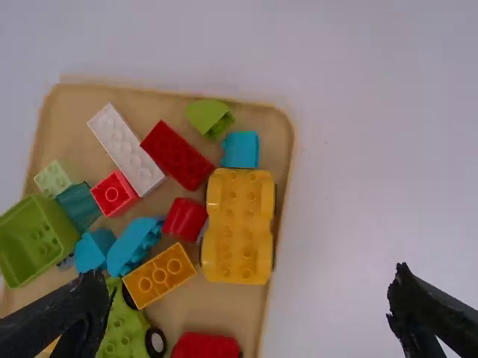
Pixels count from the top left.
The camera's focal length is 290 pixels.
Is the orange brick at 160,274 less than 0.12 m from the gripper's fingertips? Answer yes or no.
No.
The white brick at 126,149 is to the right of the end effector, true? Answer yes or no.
No.
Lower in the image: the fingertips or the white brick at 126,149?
The fingertips.
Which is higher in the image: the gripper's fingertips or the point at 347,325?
The gripper's fingertips.
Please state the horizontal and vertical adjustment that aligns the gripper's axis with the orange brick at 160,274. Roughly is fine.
Left by 0.08 m / down by 0.12 m.
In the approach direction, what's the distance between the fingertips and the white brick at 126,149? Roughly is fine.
0.20 m.
